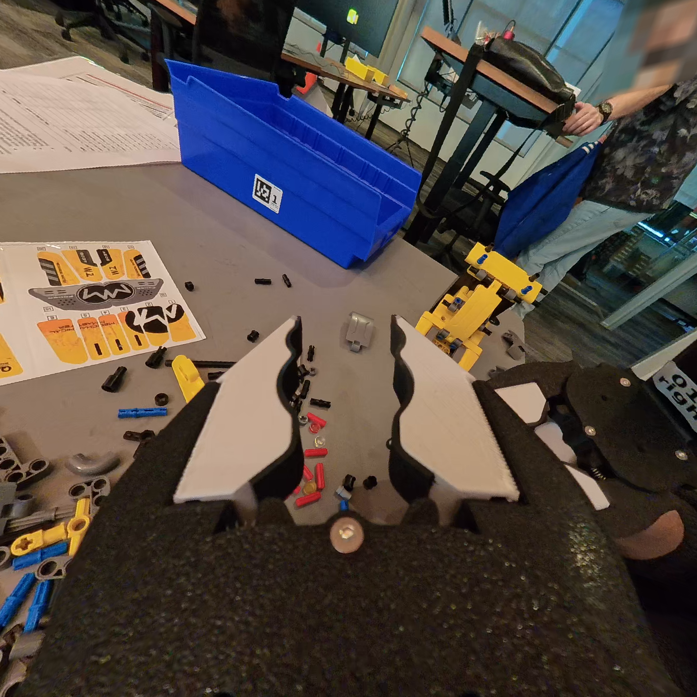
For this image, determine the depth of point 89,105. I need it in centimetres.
39.0
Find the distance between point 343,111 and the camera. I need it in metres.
3.583
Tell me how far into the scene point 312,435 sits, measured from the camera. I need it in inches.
8.4
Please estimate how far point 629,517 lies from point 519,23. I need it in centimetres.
771.1
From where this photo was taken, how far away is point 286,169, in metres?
0.332
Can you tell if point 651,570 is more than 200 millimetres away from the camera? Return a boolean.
True
